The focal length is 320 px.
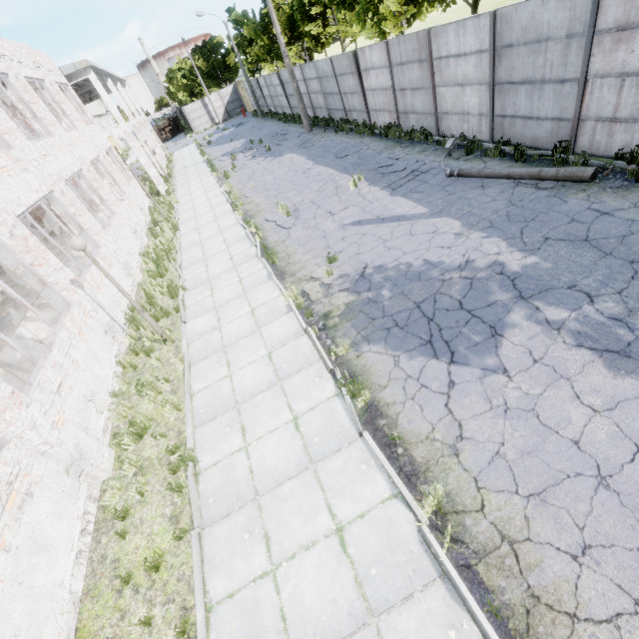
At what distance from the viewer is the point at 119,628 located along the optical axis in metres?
4.41

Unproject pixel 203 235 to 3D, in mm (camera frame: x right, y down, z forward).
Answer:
(-5441, -3946, 14945)

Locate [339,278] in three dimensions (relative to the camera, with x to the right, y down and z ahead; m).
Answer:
(0.56, -1.13, 8.73)

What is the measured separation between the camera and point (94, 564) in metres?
5.18

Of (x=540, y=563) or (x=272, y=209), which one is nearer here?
(x=540, y=563)

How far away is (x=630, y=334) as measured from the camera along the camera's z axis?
16.4 ft

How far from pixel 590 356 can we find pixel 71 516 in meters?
8.85

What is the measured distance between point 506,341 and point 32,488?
8.16 metres

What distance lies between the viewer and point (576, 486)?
3893 millimetres

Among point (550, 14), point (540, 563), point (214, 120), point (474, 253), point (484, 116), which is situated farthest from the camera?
point (214, 120)

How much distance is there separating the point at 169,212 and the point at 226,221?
645 centimetres

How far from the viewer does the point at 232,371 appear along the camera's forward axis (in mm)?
7434

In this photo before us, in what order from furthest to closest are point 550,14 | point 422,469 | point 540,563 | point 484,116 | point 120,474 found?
point 484,116
point 550,14
point 120,474
point 422,469
point 540,563

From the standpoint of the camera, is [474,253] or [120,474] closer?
[120,474]

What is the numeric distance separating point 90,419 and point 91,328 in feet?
9.33

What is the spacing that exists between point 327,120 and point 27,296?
21.0 metres

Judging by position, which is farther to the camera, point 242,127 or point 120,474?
point 242,127

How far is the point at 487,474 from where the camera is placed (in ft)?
14.1

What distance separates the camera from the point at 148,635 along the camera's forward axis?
13.9ft

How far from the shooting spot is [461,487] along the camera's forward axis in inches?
168

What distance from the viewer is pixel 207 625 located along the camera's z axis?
4102 mm

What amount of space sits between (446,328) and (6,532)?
758 centimetres

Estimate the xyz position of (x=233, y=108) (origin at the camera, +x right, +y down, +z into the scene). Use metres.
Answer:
(-13.38, -32.72, 49.50)
